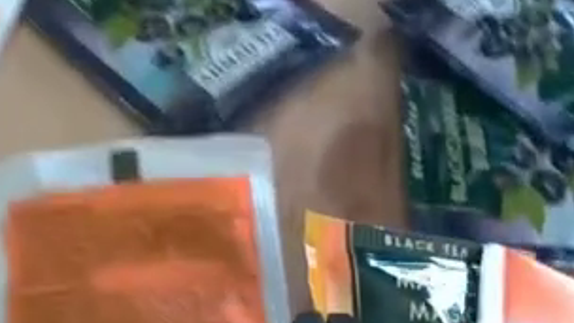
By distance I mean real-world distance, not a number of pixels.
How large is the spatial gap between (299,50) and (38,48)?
71 mm

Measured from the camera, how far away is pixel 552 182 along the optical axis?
159mm

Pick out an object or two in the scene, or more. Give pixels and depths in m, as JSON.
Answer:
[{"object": "orange-and-black tea sachet", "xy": [405, 299], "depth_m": 0.129}]

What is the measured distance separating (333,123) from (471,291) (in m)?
0.058

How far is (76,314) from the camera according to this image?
0.127 meters

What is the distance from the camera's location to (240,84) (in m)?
0.167

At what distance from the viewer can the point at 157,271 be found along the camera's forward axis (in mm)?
134

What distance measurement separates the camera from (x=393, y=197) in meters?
0.155

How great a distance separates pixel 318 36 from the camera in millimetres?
180

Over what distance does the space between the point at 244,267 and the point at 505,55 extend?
9.9 cm

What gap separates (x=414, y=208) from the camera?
152 millimetres

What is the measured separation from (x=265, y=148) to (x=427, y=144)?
1.68 inches

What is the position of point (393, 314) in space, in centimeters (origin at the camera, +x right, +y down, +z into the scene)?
(2.2, 3.2, 12.7)

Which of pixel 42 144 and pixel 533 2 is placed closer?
pixel 42 144

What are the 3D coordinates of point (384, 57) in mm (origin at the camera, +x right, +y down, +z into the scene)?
(28, -29, 182)

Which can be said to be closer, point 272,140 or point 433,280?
point 433,280

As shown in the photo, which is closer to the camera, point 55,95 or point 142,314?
point 142,314

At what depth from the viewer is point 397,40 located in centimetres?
18.6
